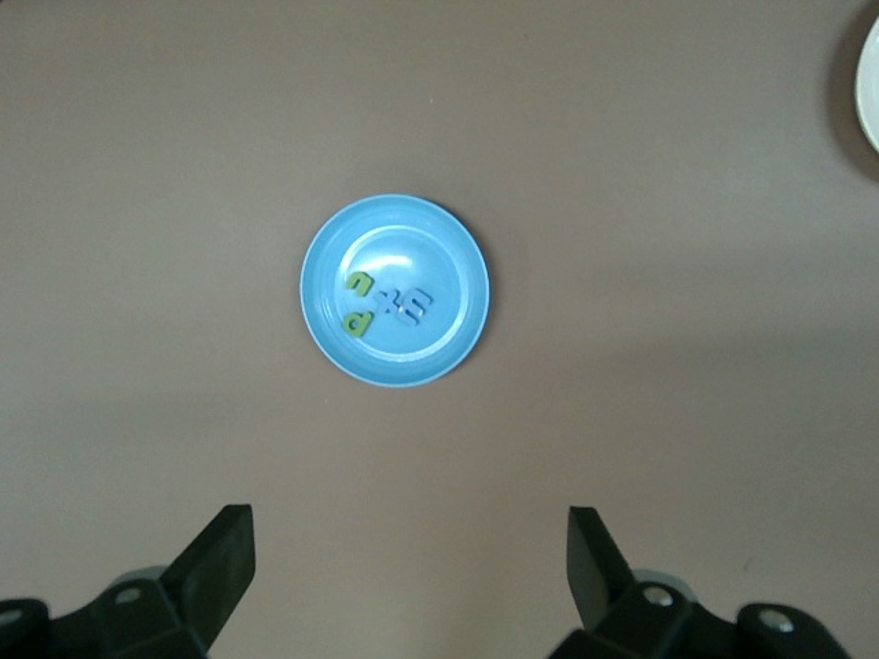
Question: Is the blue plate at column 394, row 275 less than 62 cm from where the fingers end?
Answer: Yep

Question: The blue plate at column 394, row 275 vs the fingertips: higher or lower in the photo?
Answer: Higher

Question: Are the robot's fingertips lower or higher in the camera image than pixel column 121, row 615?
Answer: Higher

